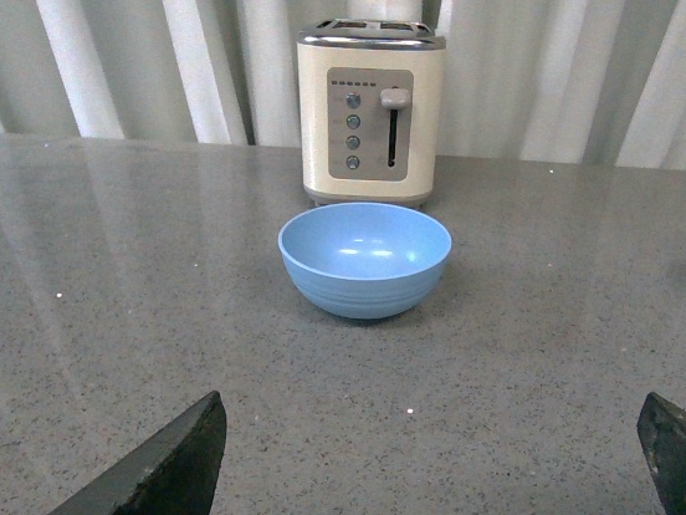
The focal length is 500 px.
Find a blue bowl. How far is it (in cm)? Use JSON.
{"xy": [365, 260], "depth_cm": 44.1}
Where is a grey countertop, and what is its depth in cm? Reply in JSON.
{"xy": [134, 286], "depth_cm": 41.3}
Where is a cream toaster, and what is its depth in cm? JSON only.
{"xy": [370, 112], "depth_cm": 49.5}
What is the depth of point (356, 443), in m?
0.279
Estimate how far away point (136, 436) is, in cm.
27.7
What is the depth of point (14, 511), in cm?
23.6
